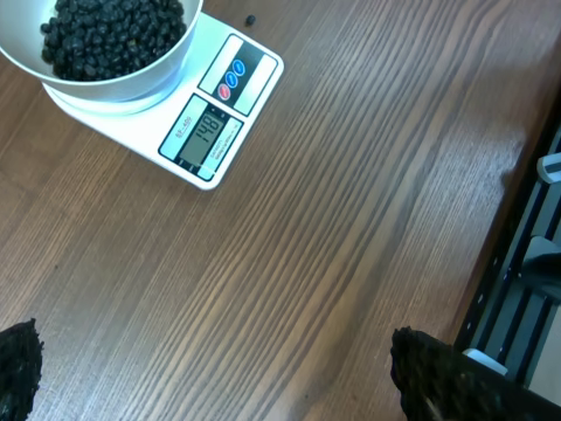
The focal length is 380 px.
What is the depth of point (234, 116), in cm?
35.5
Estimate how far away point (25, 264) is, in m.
0.340
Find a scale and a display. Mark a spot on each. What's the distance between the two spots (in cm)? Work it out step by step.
Scale: at (184, 126), depth ≈ 34.6 cm
Display: at (209, 124), depth ≈ 35.2 cm
Gap across the image ≈ 2.3 cm
Depth gap = 35.2 − 34.6 = 0.6 cm
Total distance = √(gap across the image² + depth gap²) = √(2.3² + 0.6²) = 2.4 cm
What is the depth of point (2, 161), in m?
0.355
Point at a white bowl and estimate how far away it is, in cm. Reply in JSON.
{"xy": [12, 18], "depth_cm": 29.6}
